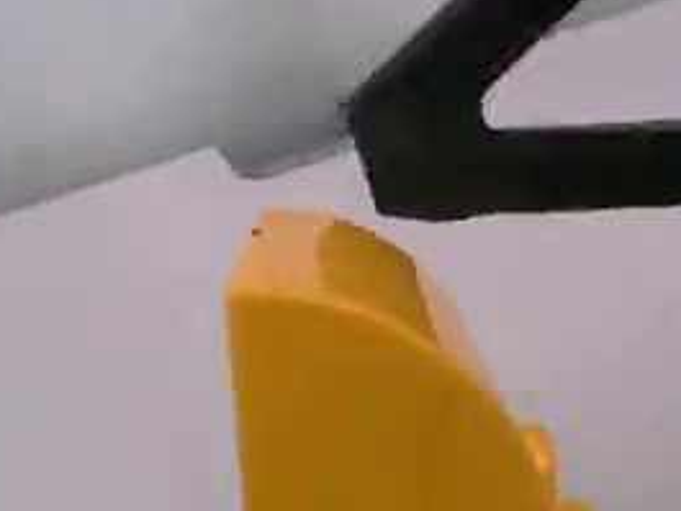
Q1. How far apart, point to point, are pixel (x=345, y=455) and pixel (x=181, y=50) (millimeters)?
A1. I'd say 373 millimeters.

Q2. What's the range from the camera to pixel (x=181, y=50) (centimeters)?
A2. Approximately 41.9 centimeters.

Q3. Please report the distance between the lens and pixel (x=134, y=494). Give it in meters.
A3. 0.294 meters, roughly.

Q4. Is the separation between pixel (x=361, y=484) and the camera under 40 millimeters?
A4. No

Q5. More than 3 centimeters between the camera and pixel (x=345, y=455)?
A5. Yes

